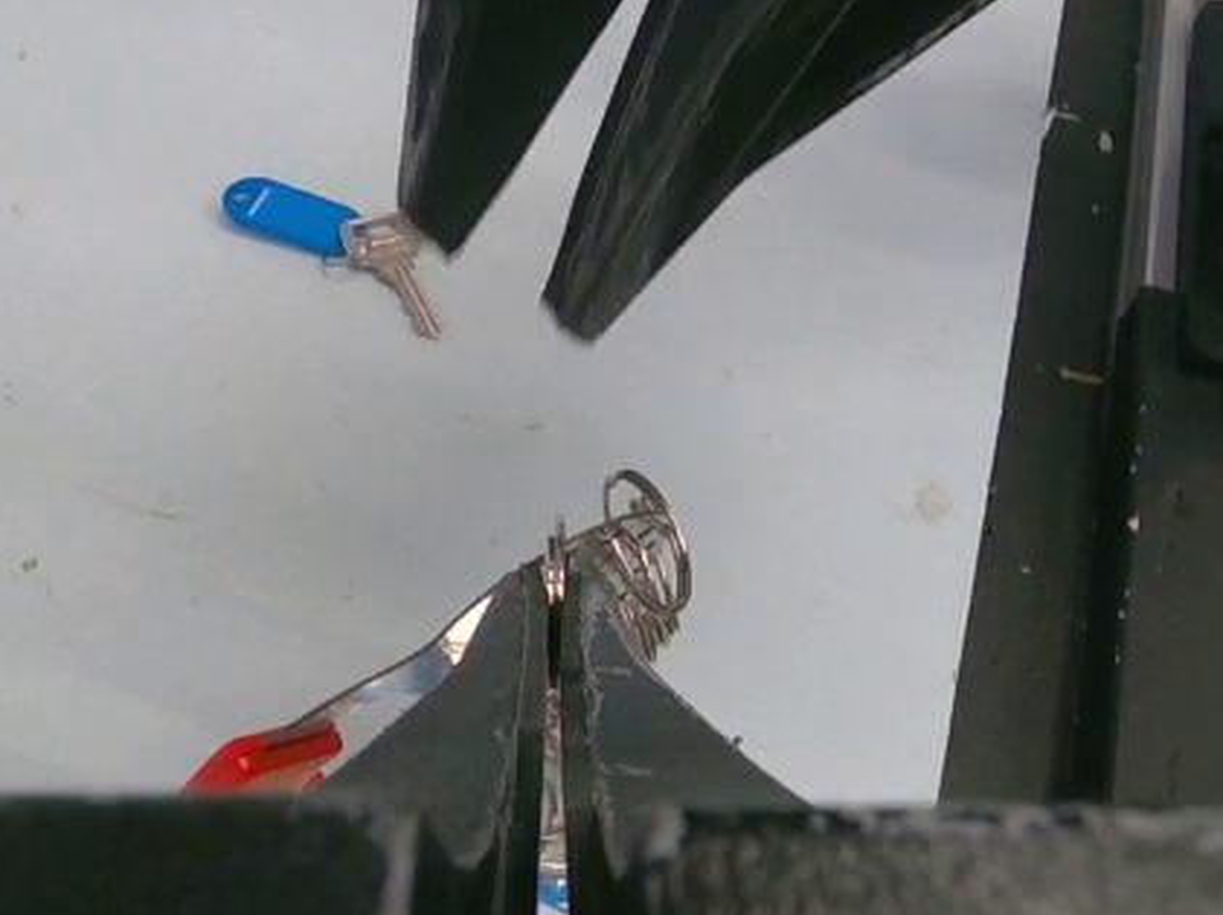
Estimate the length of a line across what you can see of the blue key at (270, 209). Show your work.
Physical size ≈ 4.1 cm
Edge pixels: (224, 193), (340, 233)
Size in the image = √((340 - 224)² + (233 - 193)²) = 123 px
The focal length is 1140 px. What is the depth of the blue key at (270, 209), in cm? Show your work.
Depth = focal length · physical size / size in the image = 1140 · 4.1 / 123 = 38.0 cm
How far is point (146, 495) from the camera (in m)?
0.32
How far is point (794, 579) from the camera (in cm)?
32.0
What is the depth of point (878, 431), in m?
0.35
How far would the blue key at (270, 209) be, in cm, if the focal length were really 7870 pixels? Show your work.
Depth = focal length · physical size / size in the image = 7870 · 4.1 / 123 = 262.3 cm
